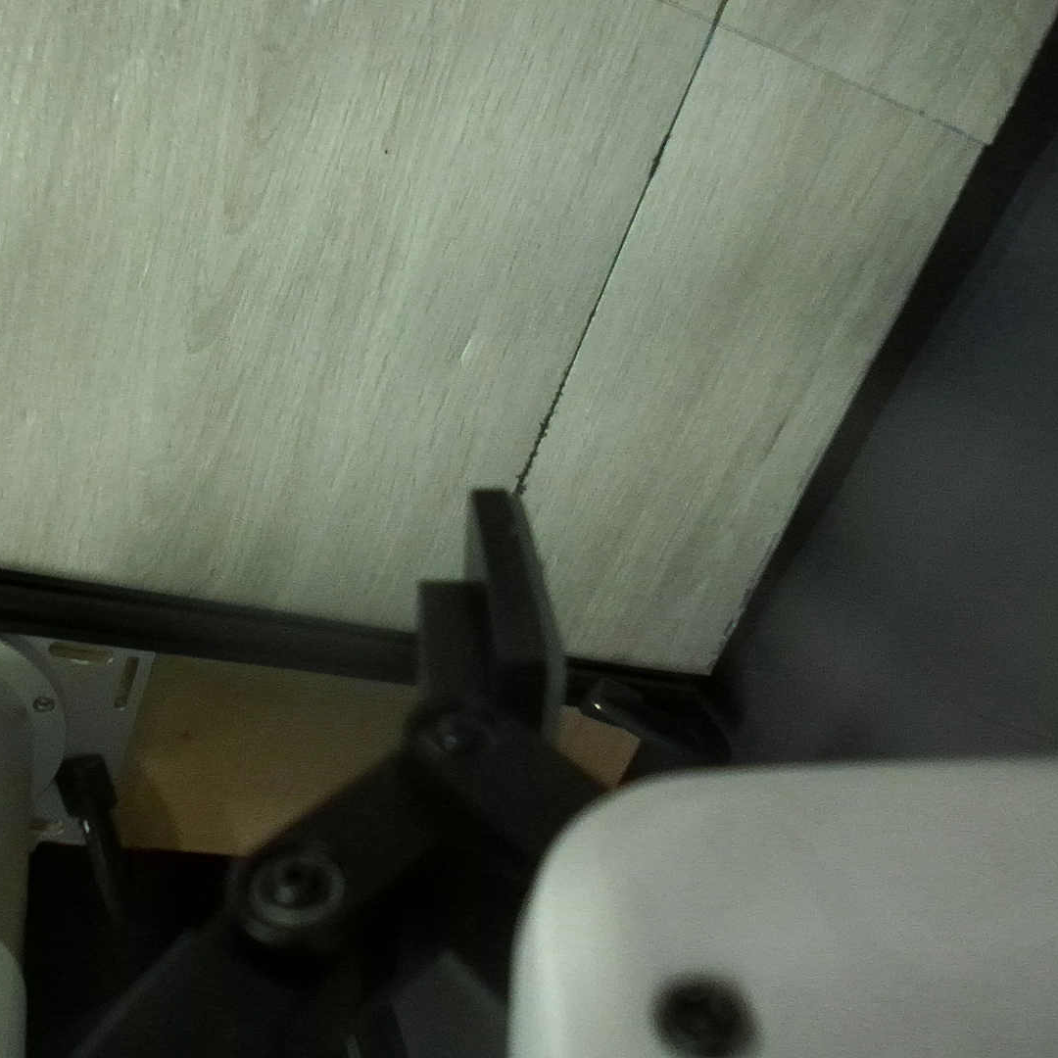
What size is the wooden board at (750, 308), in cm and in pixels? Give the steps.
Physical size: about 29.5 cm
Endpoints: (596, 656), (850, 84)
Size in the image = sqrt((850 - 596)^2 + (656 - 84)^2) = 626 px
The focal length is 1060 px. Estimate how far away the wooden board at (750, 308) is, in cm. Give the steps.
Depth = focal length * physical size / size in the image = 1060 * 29.5 / 626 = 50.0 cm
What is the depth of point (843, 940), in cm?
7.1
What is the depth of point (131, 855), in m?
0.552
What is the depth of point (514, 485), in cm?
50.0
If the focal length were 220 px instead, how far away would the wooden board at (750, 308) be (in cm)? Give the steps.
Depth = focal length * physical size / size in the image = 220 * 29.5 / 626 = 10.4 cm
